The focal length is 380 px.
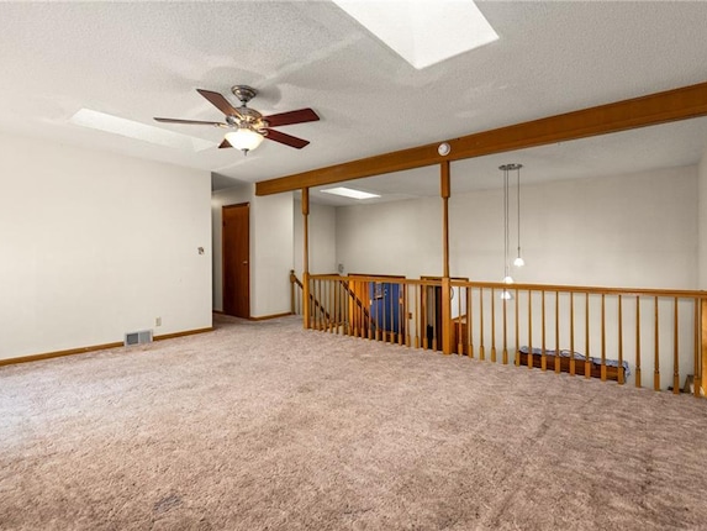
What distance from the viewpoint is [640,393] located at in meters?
3.20

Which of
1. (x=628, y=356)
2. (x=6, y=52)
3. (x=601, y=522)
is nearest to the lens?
(x=601, y=522)

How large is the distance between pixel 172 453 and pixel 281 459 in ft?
2.13

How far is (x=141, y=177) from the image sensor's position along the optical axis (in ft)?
16.4

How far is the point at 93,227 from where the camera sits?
457 cm

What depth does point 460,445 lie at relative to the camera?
2.30 meters

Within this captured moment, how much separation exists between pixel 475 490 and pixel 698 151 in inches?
216

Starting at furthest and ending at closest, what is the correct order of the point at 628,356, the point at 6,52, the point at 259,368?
the point at 628,356
the point at 259,368
the point at 6,52

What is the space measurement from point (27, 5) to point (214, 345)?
378cm

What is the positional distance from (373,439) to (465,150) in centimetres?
327

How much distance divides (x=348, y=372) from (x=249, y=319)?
3.61 meters

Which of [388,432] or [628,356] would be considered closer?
[388,432]

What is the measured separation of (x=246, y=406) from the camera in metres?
2.87

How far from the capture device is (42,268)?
4.20m

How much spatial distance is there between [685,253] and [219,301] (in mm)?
7881

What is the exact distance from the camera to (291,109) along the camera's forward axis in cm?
337

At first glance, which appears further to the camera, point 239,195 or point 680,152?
point 239,195

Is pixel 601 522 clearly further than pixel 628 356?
No

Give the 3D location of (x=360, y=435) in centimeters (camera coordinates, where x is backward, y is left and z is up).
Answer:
(-241, -4, -107)

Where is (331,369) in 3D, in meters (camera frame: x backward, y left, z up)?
(-3.83, 0.23, -1.04)

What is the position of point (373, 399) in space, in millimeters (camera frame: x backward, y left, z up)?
(-3028, -151, -1054)

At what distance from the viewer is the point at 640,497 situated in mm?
1839

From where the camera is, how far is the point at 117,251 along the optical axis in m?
4.80
